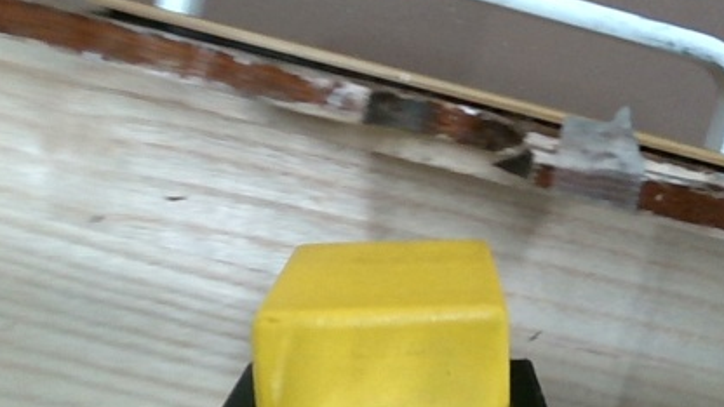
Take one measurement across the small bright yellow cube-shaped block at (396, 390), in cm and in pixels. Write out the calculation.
True span ≈ 4.9 cm
Edge pixels: (255, 394), (509, 388)
Span in pixels = √((509 - 255)² + (394 - 388)²) = 254 px
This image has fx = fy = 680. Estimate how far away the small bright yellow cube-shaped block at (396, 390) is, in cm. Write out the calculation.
Distance = focal length · true span / span in pixels = 680 · 4.9 / 254 = 13.1 cm
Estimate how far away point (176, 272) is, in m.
0.22
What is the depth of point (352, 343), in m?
0.13
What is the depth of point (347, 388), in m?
0.13
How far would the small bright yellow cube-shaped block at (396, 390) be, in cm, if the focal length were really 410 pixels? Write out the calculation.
Distance = focal length · true span / span in pixels = 410 · 4.9 / 254 = 7.9 cm
